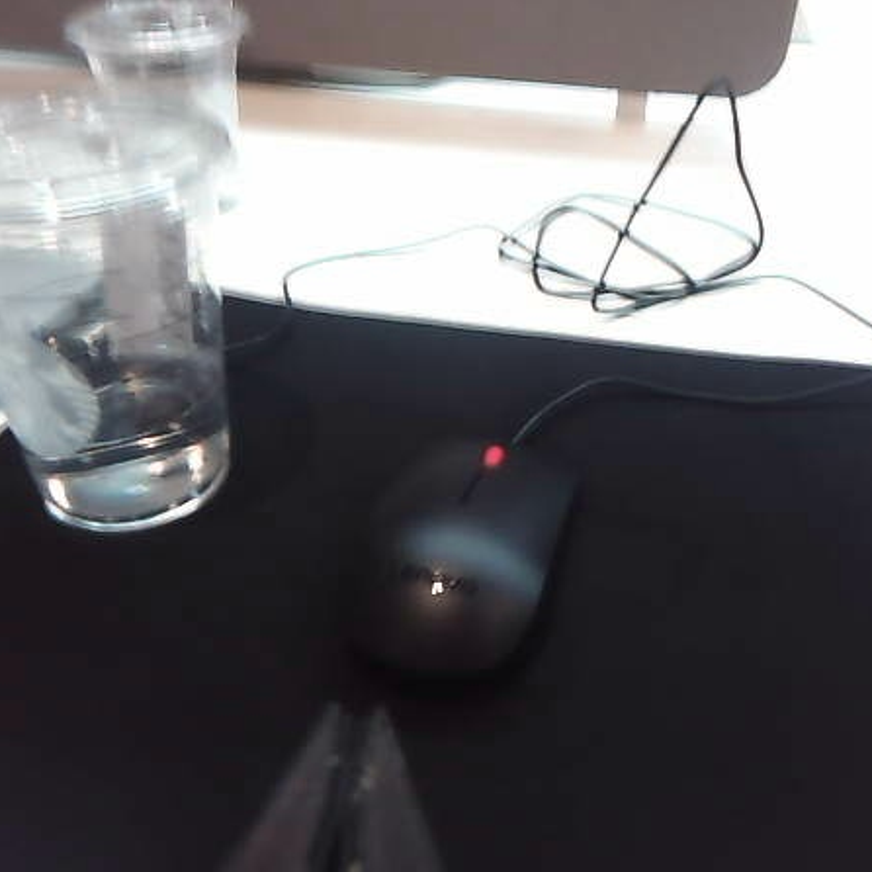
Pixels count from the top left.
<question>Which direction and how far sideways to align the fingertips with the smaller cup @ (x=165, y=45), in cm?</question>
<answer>13.9 left</answer>
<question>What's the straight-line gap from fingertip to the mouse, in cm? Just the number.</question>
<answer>15.4</answer>
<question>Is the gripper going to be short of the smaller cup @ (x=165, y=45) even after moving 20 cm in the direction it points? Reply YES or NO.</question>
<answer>YES</answer>
